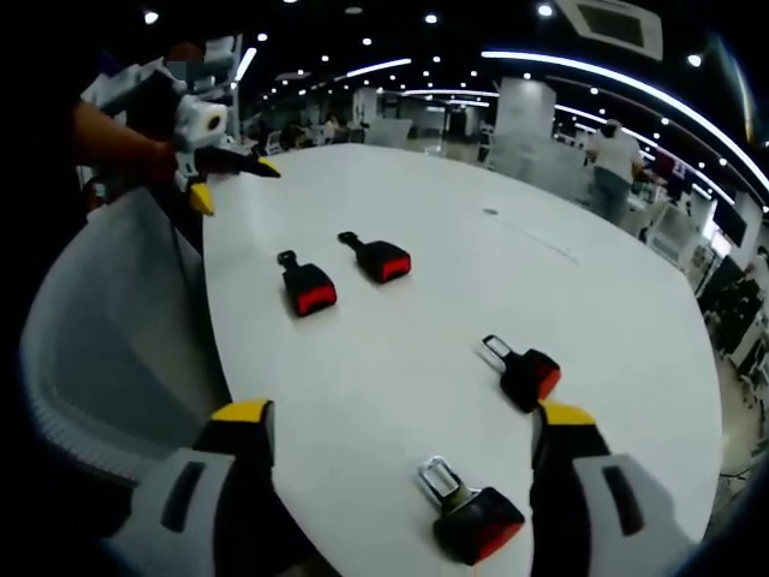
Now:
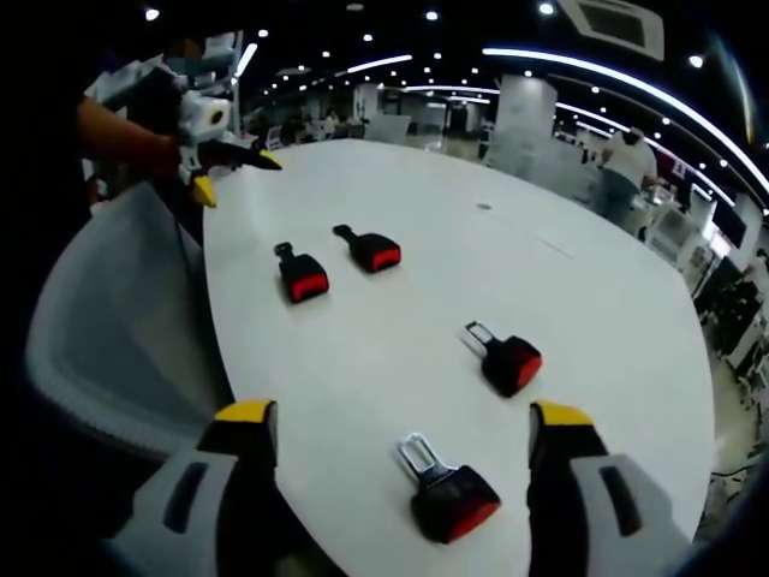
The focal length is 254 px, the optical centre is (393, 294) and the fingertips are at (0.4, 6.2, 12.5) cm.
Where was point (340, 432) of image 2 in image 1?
[356, 455]
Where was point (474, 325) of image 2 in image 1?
[490, 338]
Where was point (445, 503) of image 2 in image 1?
[468, 524]
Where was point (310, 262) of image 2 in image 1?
[316, 272]
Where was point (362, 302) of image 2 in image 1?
[371, 314]
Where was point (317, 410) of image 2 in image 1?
[330, 430]
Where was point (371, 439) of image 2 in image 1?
[387, 458]
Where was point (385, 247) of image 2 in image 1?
[394, 255]
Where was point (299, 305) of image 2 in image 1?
[306, 319]
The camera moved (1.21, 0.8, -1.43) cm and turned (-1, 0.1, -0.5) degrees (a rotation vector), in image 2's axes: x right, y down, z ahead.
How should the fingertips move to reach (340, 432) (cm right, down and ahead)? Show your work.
In image 1: (356, 455)
Lens distortion: too large to triangulate
Depth by eye ≈ 17.6 cm
Right of the camera ≈ -4.2 cm
Down from the camera ≈ 10.8 cm
From the fingertips = (right, down, depth) − fingertips = (-4.2, 10.8, 17.6) − (0.4, 6.2, 12.5) = (-4.6, 4.6, 5.1) cm
Between the fingers? no
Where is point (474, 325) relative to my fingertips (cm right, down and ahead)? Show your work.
In image 1: (490, 338)
Lens distortion: too large to triangulate
Depth by eye ≈ 25.7 cm
Right of the camera ≈ 8.5 cm
Down from the camera ≈ 3.2 cm
From the fingertips = (right, down, depth) − fingertips = (8.5, 3.2, 25.7) − (0.4, 6.2, 12.5) = (8.1, -3.0, 13.2) cm
Between the fingers? no
